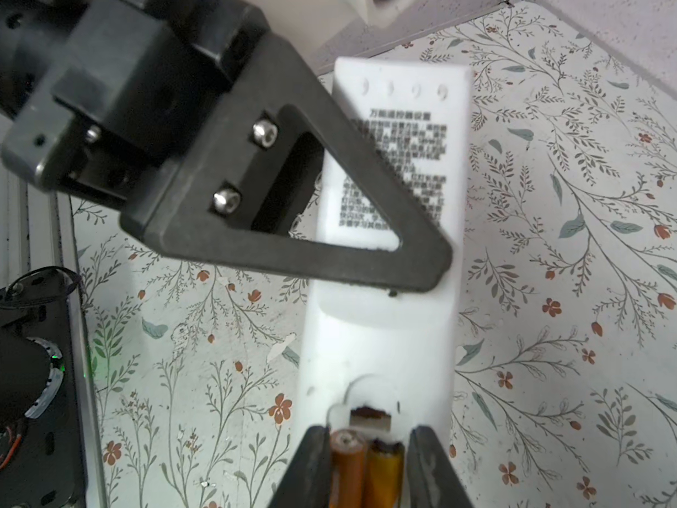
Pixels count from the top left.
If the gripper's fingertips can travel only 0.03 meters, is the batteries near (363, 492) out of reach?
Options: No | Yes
No

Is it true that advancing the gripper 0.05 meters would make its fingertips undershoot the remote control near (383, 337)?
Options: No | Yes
No

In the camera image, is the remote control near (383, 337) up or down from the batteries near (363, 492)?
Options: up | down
up

